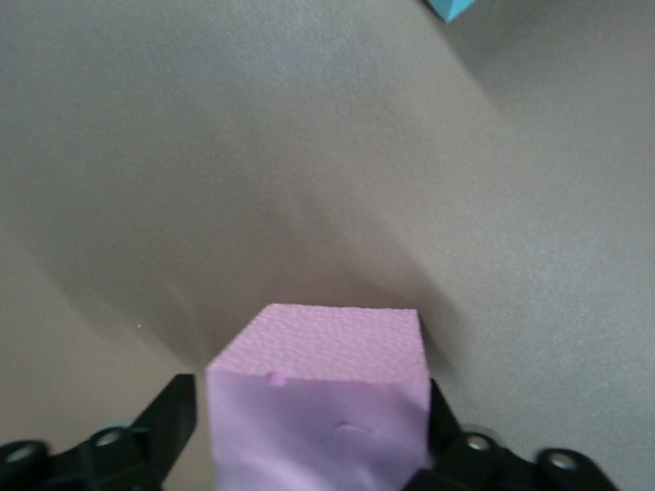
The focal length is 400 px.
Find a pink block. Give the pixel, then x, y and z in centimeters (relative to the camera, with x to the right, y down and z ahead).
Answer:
(319, 393), at (-0.3, 3.6, 10.0)

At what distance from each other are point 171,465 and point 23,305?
0.372ft

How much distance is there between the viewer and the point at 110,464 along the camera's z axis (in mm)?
93

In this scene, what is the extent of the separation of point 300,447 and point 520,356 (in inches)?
3.68

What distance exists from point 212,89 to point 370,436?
131 millimetres

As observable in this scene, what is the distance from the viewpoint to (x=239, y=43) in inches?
5.68

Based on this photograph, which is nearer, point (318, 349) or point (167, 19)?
point (318, 349)

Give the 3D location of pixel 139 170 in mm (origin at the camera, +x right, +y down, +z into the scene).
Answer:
(-77, -32, 160)

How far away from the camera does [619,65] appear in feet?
0.417

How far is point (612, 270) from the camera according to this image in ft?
0.457

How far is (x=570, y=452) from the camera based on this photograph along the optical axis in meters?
0.099

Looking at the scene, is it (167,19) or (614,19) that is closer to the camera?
(614,19)

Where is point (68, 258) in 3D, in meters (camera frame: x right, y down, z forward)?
(-0.115, 0.004, 0.173)

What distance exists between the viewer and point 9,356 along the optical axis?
18.7cm

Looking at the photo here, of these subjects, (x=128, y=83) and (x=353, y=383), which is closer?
(x=353, y=383)

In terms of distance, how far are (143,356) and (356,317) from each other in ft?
0.332

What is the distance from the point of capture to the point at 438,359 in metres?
0.156

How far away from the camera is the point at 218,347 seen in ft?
0.559
